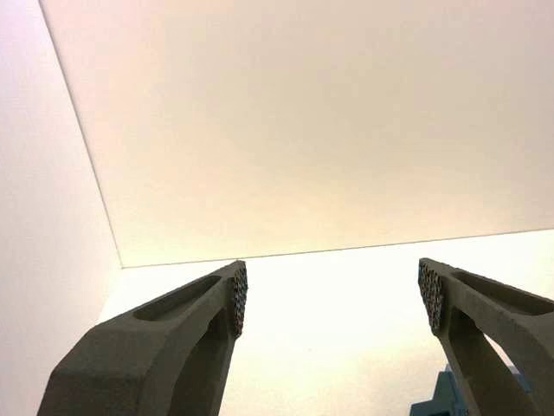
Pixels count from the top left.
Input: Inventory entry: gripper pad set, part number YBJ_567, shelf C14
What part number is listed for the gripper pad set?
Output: YBJ_567
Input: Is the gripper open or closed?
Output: The gripper is open, with a wide gap between its fingers.
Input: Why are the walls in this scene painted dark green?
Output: The walls aren't dark green; they are a pale, creamy white.
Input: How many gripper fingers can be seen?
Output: Two gripper fingers can be seen.
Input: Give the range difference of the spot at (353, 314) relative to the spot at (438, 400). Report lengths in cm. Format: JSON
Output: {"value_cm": 22.7}
